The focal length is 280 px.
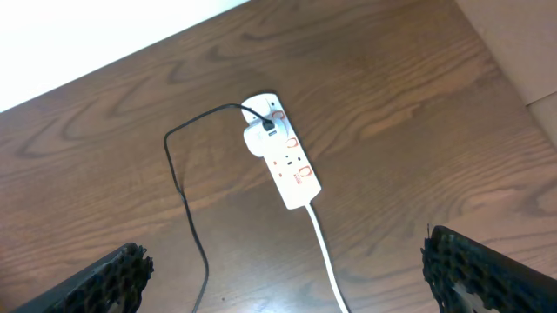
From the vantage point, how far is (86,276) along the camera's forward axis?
0.07m

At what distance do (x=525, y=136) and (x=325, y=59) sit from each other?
1.188 feet

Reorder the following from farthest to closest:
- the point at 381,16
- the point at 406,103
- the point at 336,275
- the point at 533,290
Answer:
the point at 381,16, the point at 406,103, the point at 336,275, the point at 533,290

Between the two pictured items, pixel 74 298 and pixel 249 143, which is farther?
pixel 249 143

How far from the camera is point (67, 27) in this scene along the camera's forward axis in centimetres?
46.8

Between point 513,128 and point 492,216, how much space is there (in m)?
0.15

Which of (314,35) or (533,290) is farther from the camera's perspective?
(314,35)

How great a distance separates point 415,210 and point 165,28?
56.9 cm

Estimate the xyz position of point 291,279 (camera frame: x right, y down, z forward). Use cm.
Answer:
(2.7, 20.4, 46.1)

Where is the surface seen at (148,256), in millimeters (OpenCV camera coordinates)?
(-223, 177, 492)

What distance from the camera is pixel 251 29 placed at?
558 mm

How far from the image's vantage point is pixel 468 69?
1.639 feet

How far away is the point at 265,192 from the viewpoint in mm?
494

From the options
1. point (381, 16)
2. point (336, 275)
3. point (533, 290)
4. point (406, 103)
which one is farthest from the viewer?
point (381, 16)

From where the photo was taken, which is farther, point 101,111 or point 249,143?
point 101,111

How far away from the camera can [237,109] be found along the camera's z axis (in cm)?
52.9

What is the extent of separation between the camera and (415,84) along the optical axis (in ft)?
1.66

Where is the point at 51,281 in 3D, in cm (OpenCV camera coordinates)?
(-40.2, 22.6, 50.1)

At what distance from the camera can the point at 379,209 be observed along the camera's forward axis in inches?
18.49

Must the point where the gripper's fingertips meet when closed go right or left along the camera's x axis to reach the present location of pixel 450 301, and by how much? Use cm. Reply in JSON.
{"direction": "right", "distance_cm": 4.9}

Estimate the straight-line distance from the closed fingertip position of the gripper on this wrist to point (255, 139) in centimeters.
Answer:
36.9

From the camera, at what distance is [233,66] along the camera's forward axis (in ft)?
1.79

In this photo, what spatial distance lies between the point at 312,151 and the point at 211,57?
0.892 ft

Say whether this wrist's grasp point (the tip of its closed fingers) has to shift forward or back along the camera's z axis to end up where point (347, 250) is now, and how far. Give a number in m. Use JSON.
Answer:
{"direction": "forward", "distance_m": 0.367}

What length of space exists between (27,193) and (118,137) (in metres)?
0.20

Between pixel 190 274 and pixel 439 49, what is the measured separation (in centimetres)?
59.7

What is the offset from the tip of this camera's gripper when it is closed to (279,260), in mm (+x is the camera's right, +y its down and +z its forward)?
(7, 140, 375)
